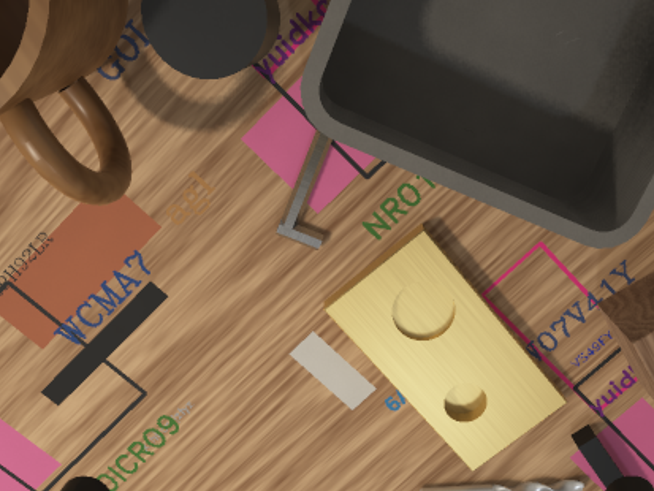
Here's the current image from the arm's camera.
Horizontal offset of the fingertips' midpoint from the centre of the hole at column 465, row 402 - 84 mm
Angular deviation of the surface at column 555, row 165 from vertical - 90 deg
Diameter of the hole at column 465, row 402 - 18 mm
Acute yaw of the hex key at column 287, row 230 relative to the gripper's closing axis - 66 deg
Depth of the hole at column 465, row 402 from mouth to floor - 8 mm
